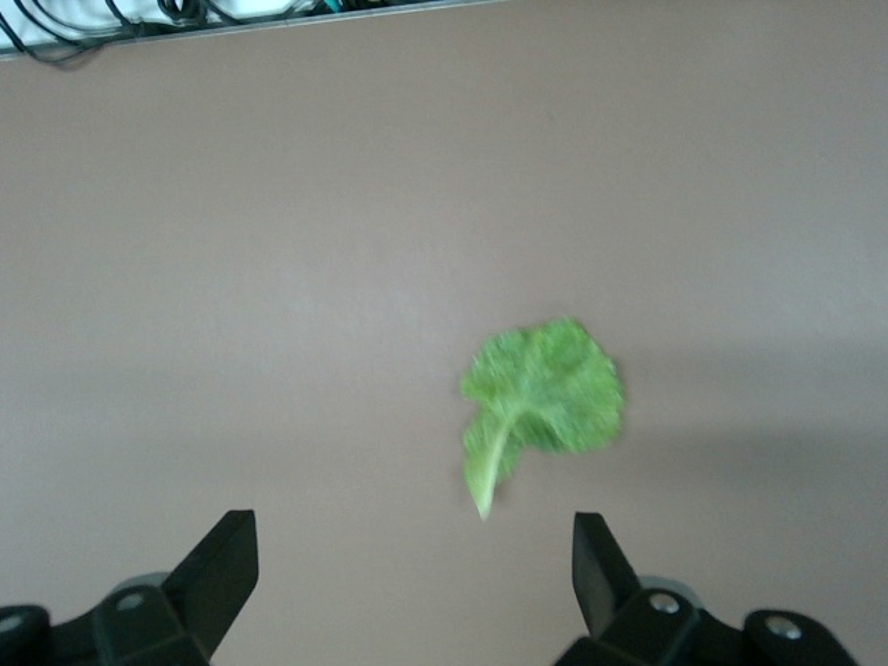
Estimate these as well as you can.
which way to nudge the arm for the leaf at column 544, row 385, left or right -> right
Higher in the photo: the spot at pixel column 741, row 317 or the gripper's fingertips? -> the spot at pixel column 741, row 317
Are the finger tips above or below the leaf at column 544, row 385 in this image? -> below
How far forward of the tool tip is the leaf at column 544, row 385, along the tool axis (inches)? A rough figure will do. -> 11
